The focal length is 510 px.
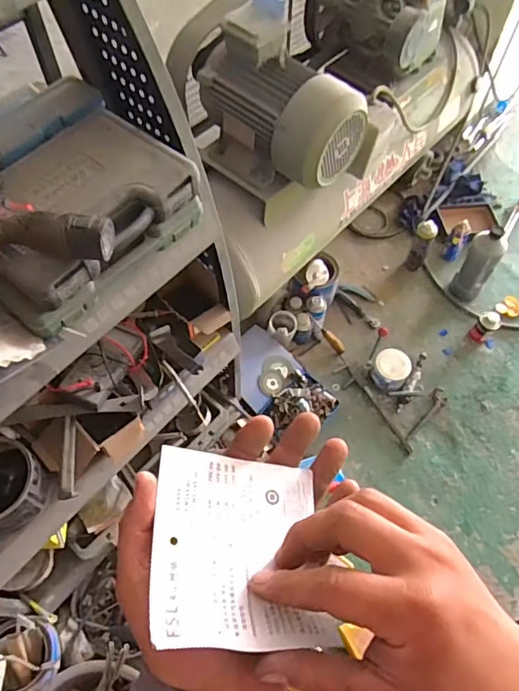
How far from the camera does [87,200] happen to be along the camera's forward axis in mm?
693

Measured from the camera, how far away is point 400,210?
1979 mm

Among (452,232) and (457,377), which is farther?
(452,232)

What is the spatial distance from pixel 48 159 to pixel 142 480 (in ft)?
2.016

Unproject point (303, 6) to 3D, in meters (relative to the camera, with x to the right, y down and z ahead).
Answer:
(0.131, -1.008, 1.511)

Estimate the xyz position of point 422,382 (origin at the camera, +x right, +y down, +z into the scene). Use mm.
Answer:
(523, 118, 1634)

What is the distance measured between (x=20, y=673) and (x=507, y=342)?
1674 millimetres

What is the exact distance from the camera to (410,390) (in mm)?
1587

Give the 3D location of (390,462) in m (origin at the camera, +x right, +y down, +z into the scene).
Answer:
(0.389, 0.346, 1.506)

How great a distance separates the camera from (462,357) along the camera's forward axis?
1697 millimetres

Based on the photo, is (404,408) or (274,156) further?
(404,408)

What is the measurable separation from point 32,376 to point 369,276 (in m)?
1.424

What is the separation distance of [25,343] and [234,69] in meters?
0.816

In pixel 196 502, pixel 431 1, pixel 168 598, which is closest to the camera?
pixel 168 598

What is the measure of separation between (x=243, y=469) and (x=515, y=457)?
1450 millimetres

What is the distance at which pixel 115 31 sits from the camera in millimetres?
746

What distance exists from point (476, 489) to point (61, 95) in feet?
4.633

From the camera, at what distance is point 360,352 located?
1649 millimetres

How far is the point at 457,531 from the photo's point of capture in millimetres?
1413

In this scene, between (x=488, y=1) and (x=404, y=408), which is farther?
(x=488, y=1)

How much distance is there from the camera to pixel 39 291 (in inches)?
24.47

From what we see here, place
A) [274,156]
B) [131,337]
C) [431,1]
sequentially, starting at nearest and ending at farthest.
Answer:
[131,337]
[274,156]
[431,1]

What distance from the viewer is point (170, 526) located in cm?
28.1
